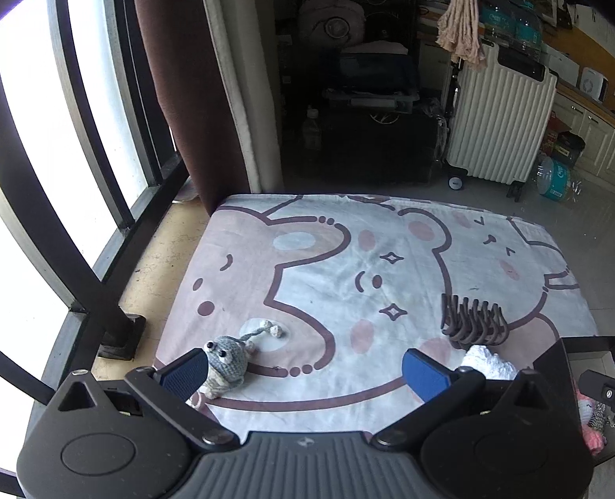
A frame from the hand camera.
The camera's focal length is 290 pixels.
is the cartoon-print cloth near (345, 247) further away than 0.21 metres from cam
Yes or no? Yes.
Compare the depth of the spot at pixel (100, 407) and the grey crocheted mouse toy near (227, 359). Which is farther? The grey crocheted mouse toy near (227, 359).
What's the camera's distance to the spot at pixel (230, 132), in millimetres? 442 millimetres.
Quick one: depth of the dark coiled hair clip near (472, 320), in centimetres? 31 centimetres.
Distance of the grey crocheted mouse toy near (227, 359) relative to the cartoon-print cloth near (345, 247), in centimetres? 26 centimetres.
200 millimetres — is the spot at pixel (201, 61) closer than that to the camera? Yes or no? No.
